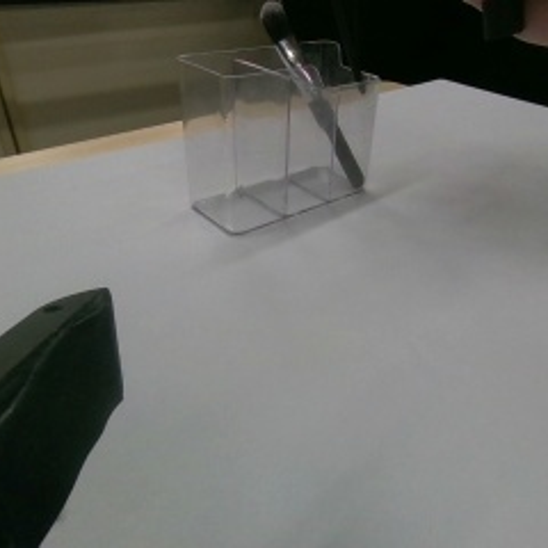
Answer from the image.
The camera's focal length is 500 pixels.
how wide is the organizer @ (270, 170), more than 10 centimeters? yes
